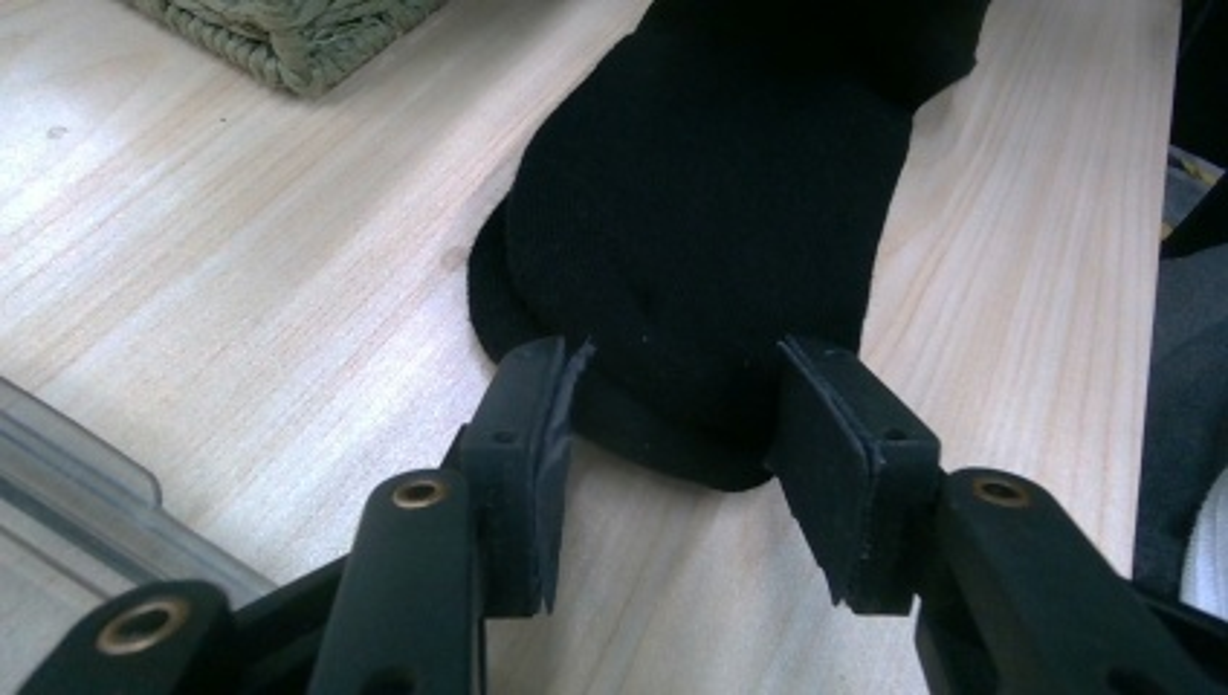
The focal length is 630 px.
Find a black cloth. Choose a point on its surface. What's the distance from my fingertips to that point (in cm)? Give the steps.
Where the fingertips would meet: pixel (668, 389), depth ≈ 11.4 cm
Black cloth: pixel (676, 244), depth ≈ 11.9 cm
Forward = object depth - fingertip depth = 11.9 - 11.4 = 0.5 cm
Right of the fingertips ≈ 0.2 cm
Down from the fingertips ≈ -2.7 cm
Distance = √(forward² + right² + down²) = √(0.5² + 0.2² + (-2.7)²) = 2.8 cm
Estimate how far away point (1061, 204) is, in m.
0.177
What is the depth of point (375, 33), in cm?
14.8
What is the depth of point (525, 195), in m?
0.118
